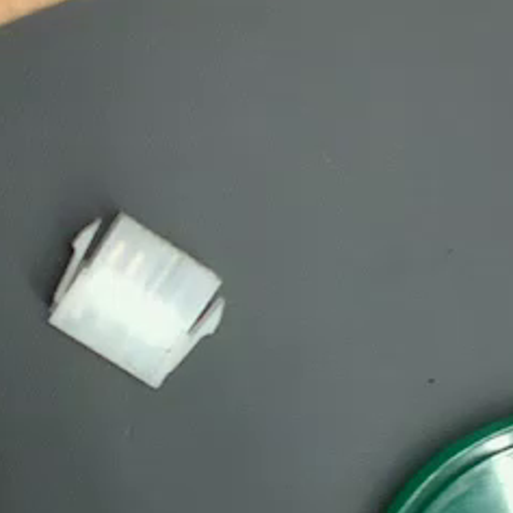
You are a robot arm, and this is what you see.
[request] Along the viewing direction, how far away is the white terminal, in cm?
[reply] 24.1
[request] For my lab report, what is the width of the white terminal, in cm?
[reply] 2.8
